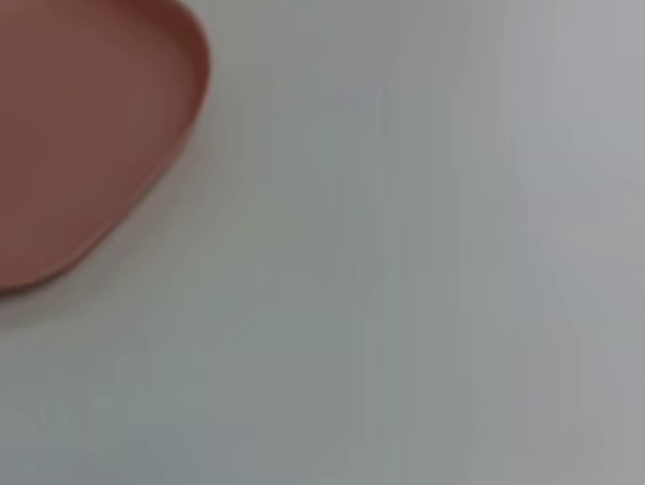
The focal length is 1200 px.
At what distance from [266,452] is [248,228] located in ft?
0.283

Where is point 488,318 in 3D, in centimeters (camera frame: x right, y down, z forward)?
(5.3, 2.5, 39.2)

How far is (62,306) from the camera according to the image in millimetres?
398

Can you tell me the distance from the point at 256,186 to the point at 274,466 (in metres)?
0.109

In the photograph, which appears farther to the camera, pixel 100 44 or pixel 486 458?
pixel 100 44

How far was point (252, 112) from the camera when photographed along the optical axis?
0.446 m

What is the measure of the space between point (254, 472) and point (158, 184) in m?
0.119

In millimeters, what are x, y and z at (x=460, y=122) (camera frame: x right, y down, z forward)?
(49, -43, 441)

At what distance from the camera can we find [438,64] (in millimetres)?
458

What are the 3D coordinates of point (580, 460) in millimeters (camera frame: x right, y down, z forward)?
(77, 65, 362)

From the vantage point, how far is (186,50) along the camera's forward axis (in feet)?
1.501

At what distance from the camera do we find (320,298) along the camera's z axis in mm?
398

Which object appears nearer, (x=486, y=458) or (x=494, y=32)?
(x=486, y=458)

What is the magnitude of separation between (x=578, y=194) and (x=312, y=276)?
96 millimetres

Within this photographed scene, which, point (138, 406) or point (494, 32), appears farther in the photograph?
point (494, 32)

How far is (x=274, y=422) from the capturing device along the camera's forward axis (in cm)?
37.1

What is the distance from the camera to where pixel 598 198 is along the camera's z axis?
0.420 meters

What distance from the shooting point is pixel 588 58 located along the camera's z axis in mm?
457

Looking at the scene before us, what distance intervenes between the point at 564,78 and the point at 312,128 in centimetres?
9.4

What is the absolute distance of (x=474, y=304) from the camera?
1.297ft

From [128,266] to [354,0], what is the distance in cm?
14.7
